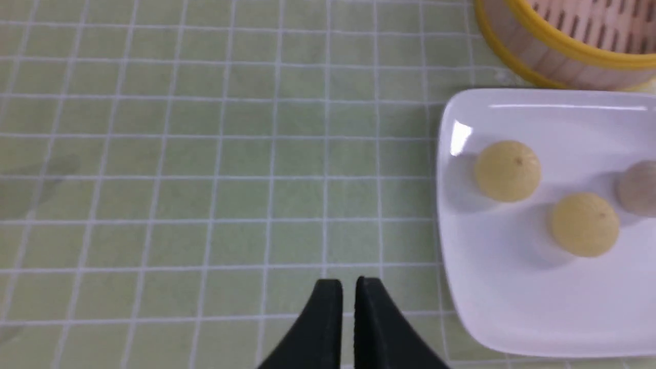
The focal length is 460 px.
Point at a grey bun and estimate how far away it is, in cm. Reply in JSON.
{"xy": [637, 187], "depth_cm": 40.4}
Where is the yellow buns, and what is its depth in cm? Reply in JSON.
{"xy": [507, 171], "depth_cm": 38.5}
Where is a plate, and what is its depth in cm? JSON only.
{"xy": [512, 318], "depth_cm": 37.7}
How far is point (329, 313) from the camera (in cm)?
9.4
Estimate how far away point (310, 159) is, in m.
0.418
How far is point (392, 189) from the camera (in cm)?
41.3
